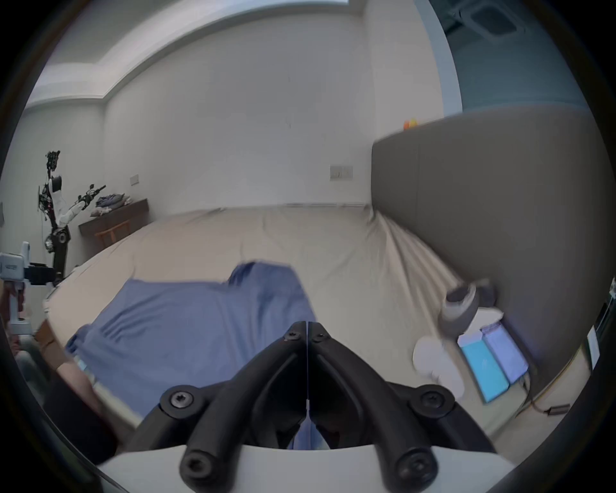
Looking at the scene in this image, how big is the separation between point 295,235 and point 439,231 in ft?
1.965

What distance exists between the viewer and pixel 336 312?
0.386m

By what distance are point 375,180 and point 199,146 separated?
1.483 m

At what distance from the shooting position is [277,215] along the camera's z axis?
1150 millimetres

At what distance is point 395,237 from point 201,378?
82.2 centimetres

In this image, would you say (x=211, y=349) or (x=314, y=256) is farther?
(x=314, y=256)

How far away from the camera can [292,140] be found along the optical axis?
4.072ft

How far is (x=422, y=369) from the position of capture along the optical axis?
0.231m

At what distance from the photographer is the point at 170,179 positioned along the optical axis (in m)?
1.345

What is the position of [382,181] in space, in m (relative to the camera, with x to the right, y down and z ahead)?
(0.491, -0.430, 1.093)

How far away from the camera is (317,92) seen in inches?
41.86

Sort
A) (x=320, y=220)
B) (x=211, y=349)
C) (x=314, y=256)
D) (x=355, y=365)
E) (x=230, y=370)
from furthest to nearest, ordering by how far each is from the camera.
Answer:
(x=320, y=220) > (x=314, y=256) > (x=211, y=349) > (x=230, y=370) > (x=355, y=365)

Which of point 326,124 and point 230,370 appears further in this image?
point 326,124

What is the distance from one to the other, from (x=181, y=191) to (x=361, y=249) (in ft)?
5.439

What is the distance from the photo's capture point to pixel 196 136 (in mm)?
1192

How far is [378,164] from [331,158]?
361 mm

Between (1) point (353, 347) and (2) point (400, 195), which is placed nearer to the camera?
(1) point (353, 347)

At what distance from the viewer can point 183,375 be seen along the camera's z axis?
223mm

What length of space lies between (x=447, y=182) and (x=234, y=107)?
5.038ft

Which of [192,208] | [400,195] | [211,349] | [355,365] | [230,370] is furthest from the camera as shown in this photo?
[192,208]

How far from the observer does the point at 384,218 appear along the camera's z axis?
1.020 m

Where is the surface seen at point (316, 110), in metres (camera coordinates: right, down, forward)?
(0.062, -1.032, 1.133)

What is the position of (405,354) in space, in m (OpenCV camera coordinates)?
(0.180, 0.199, 0.268)
